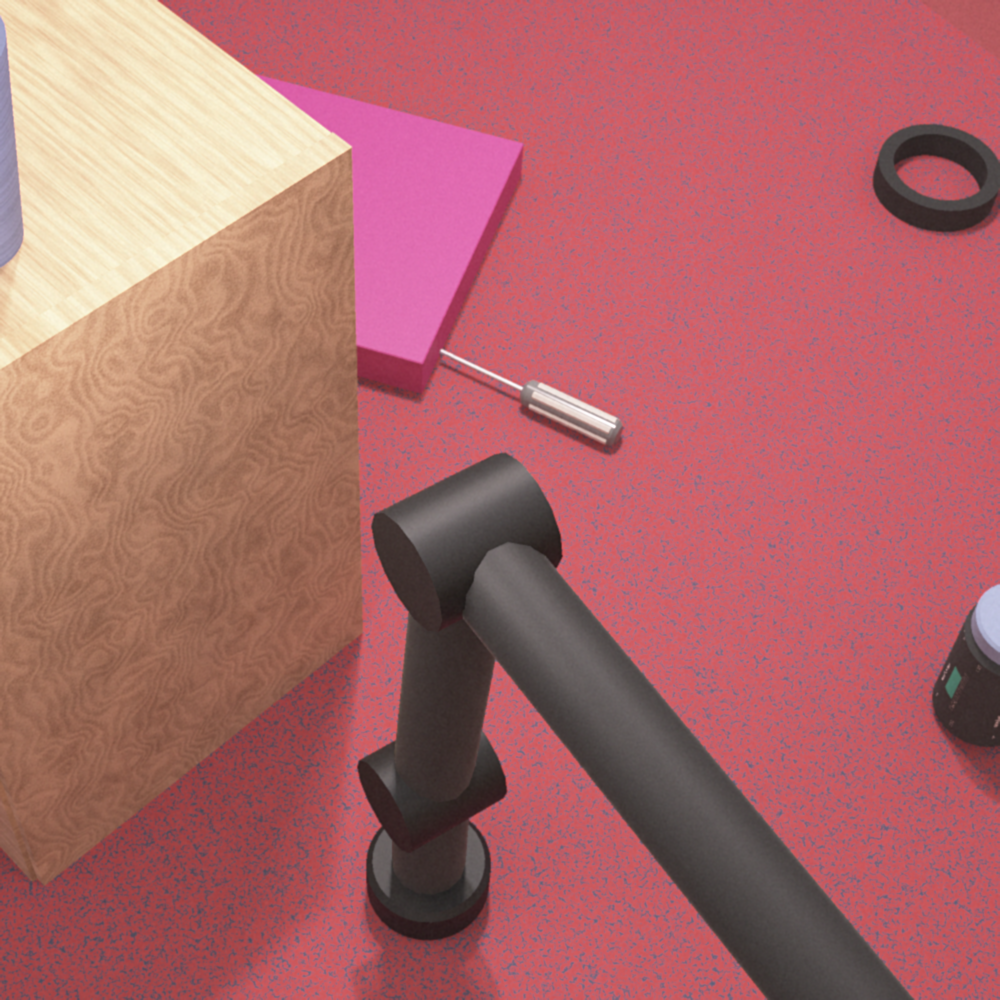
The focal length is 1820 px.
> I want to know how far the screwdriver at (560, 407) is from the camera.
Approximately 130 cm.
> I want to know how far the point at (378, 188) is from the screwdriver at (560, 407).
About 24 cm.
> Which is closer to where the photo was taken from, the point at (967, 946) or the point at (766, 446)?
It's the point at (967, 946).
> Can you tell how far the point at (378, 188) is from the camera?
It's roughly 140 cm from the lens.
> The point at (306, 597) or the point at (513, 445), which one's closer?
Closer: the point at (306, 597)
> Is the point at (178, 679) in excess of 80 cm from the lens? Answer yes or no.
Yes
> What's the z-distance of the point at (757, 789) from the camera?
Approximately 115 cm.
